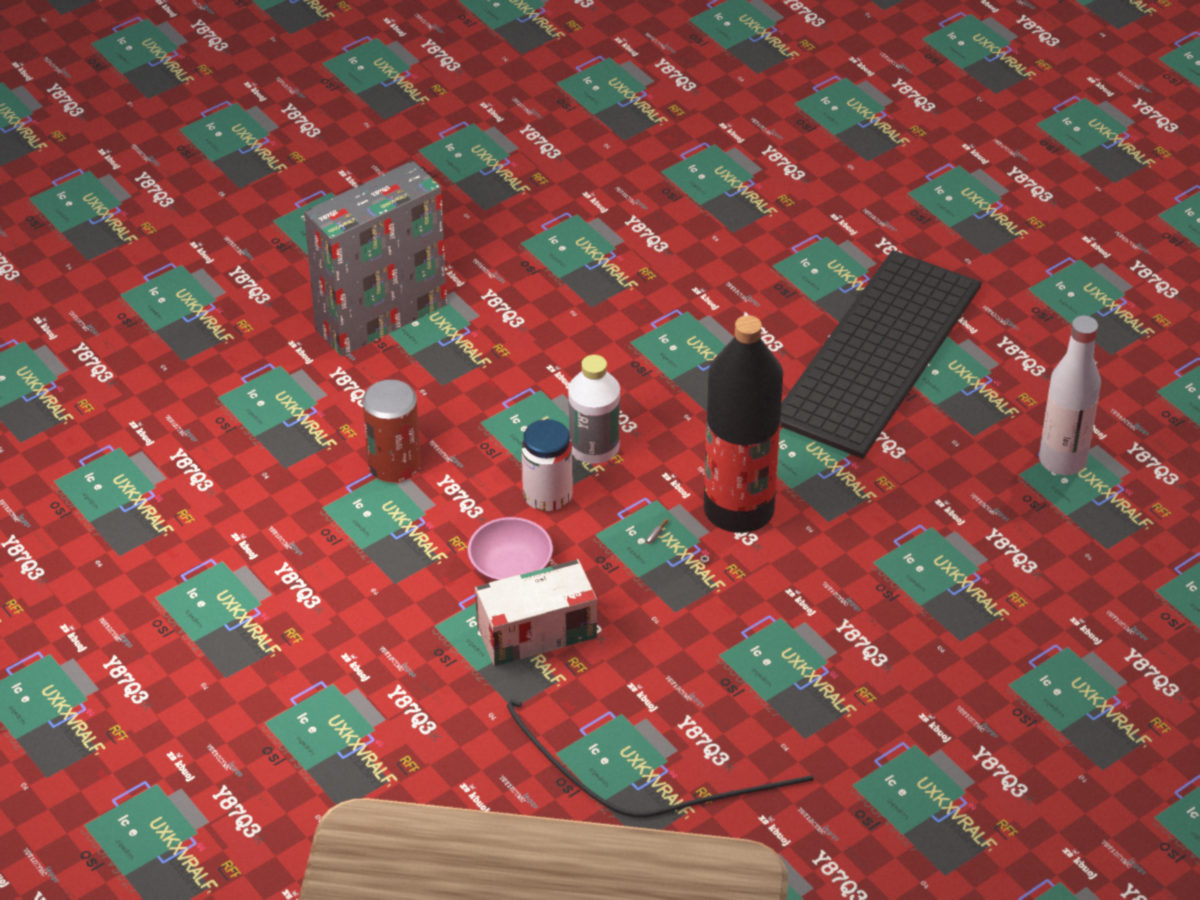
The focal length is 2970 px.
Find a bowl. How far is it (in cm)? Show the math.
Location: (509, 548)
Opposite edges: (469, 557), (548, 536)
Size in the image = √((548 - 469)² + (557 - 536)²) = 82 px
True size ≈ 9.9 cm
Depth = focal length · true size / size in the image = 2970 · 9.9 / 82 = 358.6 cm
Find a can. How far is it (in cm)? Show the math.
Location: (391, 430)
Opposite edges: (388, 380), (395, 481)
Size in the image = √((395 - 388)² + (481 - 380)²) = 101 px
True size ≈ 13.1 cm
Depth = focal length · true size / size in the image = 2970 · 13.1 / 101 = 385.2 cm
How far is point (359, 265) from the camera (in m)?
3.745
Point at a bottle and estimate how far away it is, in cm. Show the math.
Location: (594, 412)
Opposite edges: (569, 408), (619, 408)
Size in the image = 619 - 569 = 50 px
True size ≈ 6.1 cm
Depth = focal length · true size / size in the image = 2970 · 6.1 / 50 = 362.3 cm
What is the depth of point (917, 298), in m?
3.883
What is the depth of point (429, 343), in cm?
385.0
